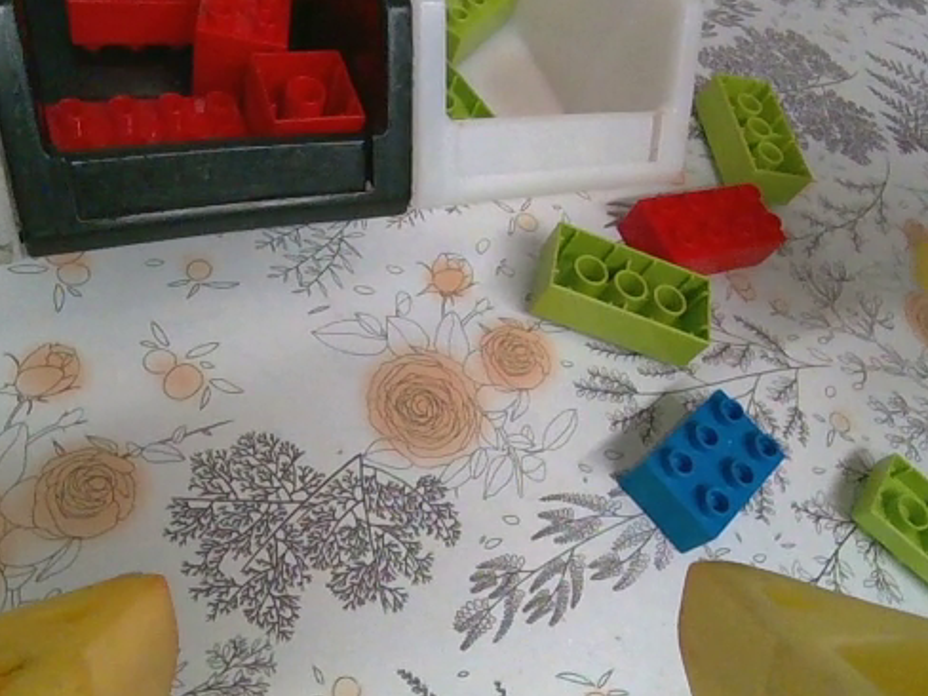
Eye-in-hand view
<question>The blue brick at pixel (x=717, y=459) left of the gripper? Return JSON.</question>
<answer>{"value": false}</answer>
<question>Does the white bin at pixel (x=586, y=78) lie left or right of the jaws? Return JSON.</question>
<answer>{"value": "right"}</answer>
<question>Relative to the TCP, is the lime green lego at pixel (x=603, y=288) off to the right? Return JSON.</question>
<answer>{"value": true}</answer>
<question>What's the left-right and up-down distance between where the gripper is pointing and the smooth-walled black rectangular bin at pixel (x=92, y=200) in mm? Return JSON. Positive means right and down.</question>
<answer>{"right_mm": -94, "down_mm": -15}</answer>
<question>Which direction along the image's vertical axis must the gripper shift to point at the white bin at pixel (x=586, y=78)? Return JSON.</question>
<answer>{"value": "up"}</answer>
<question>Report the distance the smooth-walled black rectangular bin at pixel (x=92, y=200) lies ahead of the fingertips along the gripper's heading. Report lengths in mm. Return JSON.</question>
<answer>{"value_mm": 136}</answer>
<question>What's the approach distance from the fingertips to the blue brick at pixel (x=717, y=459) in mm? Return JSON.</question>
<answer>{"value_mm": 134}</answer>
